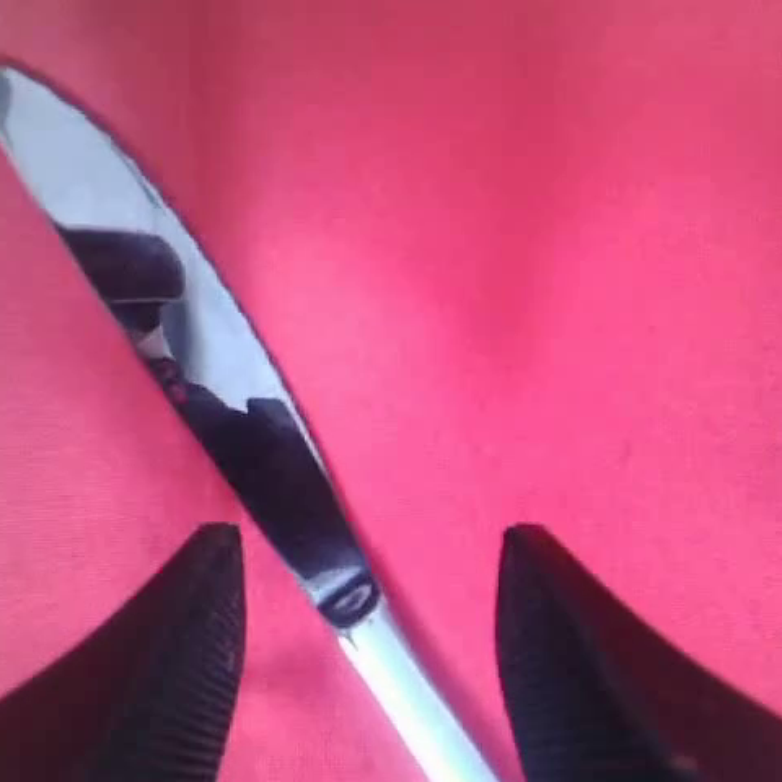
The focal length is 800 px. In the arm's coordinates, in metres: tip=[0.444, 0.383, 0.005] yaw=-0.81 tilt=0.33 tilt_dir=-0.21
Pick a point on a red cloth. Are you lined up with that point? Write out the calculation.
Red cloth: pixel (554, 253)
Where the gripper would land: (351, 542)
Error right in the image: about 0.036 m
Error up in the image: about 0.049 m
Image right, in the arm's axes = (cos(yaw), sin(yaw)) = (cos(-0.81), sin(-0.81)) = (0.689, -0.724)
Image up, in the arm's axes = (-sin(yaw), cos(yaw)) = (0.724, 0.689)
Move = error right * image right + error up * image up = 0.036 * (0.689, -0.724) + 0.049 * (0.724, 0.689) = (0.060, 0.008) m
Target = tip + move = (0.444, 0.383) + (0.060, 0.008) = (0.504, 0.391) m
Length of the move = sqrt(0.060^2 + 0.008^2) = 0.061 m
Lined up (within 0.02 m)? 0.061 >= 0.02, so no
